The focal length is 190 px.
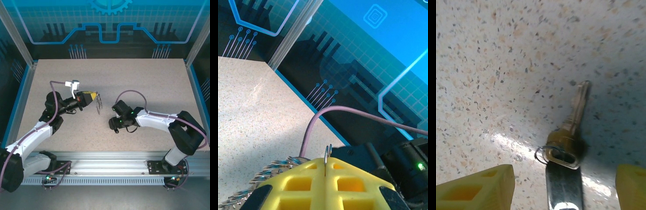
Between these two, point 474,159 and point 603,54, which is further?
point 474,159

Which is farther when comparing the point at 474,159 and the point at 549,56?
the point at 474,159

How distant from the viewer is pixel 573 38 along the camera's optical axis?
11.0 cm

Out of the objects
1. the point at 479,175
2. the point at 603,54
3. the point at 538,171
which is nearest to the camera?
the point at 479,175

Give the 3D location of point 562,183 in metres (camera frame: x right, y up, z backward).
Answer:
(0.014, -0.048, -0.118)

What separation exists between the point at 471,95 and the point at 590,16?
0.094 m

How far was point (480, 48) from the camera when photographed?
134 millimetres

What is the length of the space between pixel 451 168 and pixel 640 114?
0.140 metres

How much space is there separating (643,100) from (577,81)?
0.038m

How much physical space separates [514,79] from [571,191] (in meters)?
0.078

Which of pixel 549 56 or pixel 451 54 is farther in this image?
pixel 451 54

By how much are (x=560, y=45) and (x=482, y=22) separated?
5.6 cm

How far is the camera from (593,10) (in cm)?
10.5

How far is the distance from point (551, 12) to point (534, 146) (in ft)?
0.273

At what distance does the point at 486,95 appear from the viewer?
13.6 cm

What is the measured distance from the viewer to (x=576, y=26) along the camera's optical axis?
0.109 meters

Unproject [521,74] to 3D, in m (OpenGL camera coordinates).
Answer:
(-0.012, 0.019, -0.125)

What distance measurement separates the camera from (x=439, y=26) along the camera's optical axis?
14.4 cm

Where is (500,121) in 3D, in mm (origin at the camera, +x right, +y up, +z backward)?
(-27, -11, -134)

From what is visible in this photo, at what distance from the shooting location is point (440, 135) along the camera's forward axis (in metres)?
0.155

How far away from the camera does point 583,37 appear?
108 millimetres

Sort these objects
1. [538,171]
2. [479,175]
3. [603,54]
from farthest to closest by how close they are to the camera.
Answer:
[538,171]
[603,54]
[479,175]

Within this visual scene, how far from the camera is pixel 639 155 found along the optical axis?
0.104 m
